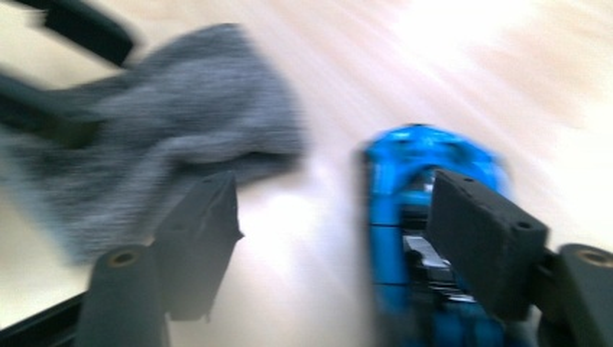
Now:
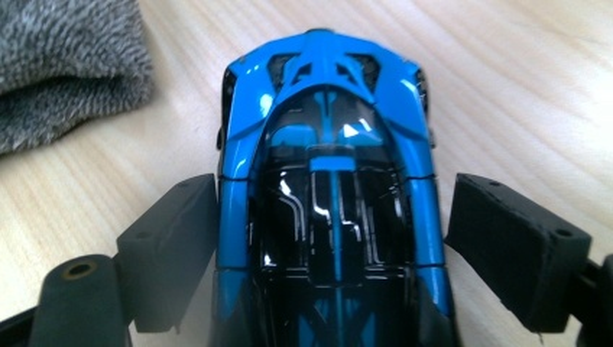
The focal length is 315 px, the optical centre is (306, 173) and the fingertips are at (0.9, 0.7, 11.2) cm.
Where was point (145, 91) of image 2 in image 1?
[300, 161]
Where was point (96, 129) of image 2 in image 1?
[264, 184]
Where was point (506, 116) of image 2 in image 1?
[547, 189]
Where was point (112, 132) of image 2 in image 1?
[275, 187]
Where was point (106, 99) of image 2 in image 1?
[274, 166]
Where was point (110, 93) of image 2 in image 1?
[277, 162]
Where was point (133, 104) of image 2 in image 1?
[289, 169]
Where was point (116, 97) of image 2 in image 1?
[280, 165]
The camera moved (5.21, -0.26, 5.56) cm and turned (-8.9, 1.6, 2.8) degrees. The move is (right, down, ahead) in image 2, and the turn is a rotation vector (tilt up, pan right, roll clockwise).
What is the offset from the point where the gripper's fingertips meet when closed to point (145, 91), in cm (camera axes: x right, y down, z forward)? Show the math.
In image 1: (300, 161)
Lens distortion: small
Without the rotation = (300, 161) rotated by (8.9, -1.6, -2.8) degrees = (289, 112)
Disparity in x = 289 - 145 = 144 px
Pixels from centre = 289 - 306 = -17 px
Depth = (focal length × move right - pixels from centre × move ahead) / disparity = (315 × 5.21 - (-17) × 5.56) / 144 = (1641.15 - (-94.52)) / 144 = 1735.67 / 144 = 12.1 cm
Right of the camera = (x - centre x) × depth / focal length = (145 - 306) × 12.1 / 315 = -6.2 cm
Down from the camera = (y - centre y) × depth / focal length = (91 - 173) × 12.1 / 315 = -3.1 cm
Offset = (right, down, depth) - fingertips = (-6.2, -3.1, 12.1) - (0.9, 0.7, 11.2) = (-7.1, -3.8, 0.9) cm
Between the fingers? no
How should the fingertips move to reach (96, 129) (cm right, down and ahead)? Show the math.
In image 1: (264, 184)
Lens distortion: small
Without the rotation = (264, 184) rotated by (8.9, -1.6, -2.8) degrees = (254, 137)
Disparity in x = 254 - 96 = 158 px
Pixels from centre = 254 - 306 = -52 px
Depth = (focal length × move right - pixels from centre × move ahead) / disparity = (315 × 5.21 - (-52) × 5.56) / 158 = (1641.15 - (-289.12)) / 158 = 1930.27 / 158 = 12.2 cm
Right of the camera = (x - centre x) × depth / focal length = (96 - 306) × 12.2 / 315 = -8.1 cm
Down from the camera = (y - centre y) × depth / focal length = (129 - 173) × 12.2 / 315 = -1.7 cm
Offset = (right, down, depth) - fingertips = (-8.1, -1.7, 12.2) - (0.9, 0.7, 11.2) = (-9.0, -2.4, 1.0) cm
Between the fingers? no
